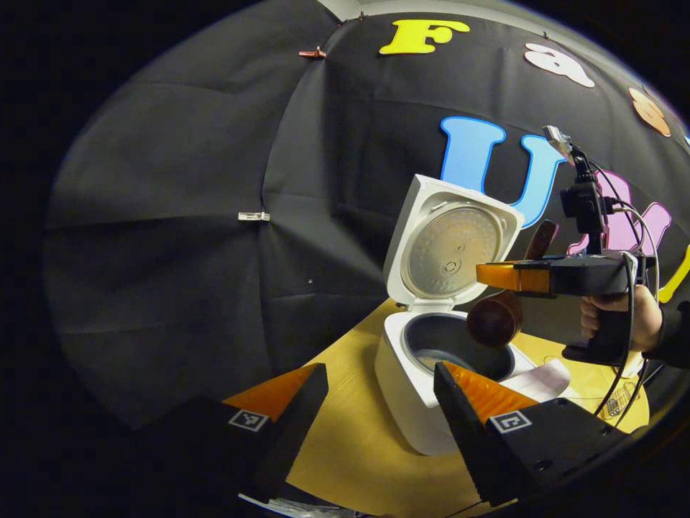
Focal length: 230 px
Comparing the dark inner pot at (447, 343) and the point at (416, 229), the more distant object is the dark inner pot at (447, 343).
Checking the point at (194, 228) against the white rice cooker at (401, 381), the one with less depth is the white rice cooker at (401, 381).
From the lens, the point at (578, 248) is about 36.5 cm away.
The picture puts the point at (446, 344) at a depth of 40.4 cm.
